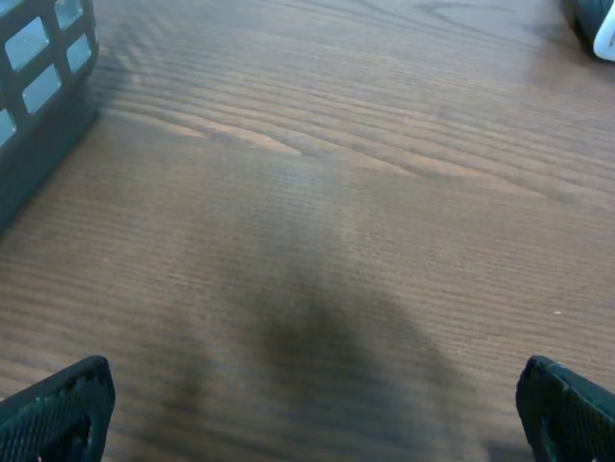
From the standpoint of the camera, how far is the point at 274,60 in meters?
0.320

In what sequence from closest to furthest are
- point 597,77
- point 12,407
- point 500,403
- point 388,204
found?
point 12,407, point 500,403, point 388,204, point 597,77

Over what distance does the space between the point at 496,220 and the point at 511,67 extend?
0.188 metres

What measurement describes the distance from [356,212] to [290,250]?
4.7 centimetres

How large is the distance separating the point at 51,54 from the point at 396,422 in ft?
0.728

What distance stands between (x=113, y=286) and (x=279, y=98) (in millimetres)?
169

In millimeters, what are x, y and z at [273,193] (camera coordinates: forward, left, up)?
(236, 19, 21)

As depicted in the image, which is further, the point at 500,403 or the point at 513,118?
the point at 513,118

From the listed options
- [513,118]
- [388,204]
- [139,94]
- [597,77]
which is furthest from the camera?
[597,77]

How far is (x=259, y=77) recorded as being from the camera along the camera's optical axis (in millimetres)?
303

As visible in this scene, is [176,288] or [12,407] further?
[176,288]

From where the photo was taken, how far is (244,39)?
0.333 m

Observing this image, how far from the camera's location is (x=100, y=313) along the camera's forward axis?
0.182 meters

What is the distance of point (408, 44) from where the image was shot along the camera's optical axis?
359 millimetres

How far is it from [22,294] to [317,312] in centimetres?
13.1

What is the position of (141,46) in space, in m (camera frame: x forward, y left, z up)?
(0.311, 0.124, 0.138)

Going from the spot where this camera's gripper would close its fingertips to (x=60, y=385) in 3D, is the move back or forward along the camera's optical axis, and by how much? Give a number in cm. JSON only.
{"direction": "back", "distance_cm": 1.7}

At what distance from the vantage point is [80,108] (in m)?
0.232

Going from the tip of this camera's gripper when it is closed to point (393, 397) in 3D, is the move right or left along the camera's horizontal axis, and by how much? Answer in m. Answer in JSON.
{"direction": "right", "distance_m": 0.036}

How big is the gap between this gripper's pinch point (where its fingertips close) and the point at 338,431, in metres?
0.084

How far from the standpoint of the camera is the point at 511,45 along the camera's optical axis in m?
0.381

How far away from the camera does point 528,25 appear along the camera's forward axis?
0.412 meters

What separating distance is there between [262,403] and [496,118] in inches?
10.27

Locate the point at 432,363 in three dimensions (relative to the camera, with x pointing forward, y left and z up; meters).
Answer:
(0.186, -0.056, -0.060)

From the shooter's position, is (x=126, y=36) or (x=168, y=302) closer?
(x=168, y=302)

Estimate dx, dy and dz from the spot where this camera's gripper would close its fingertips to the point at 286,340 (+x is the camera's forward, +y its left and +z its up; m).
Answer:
(0.089, 0.010, -0.015)

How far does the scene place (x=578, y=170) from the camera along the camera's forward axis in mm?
281
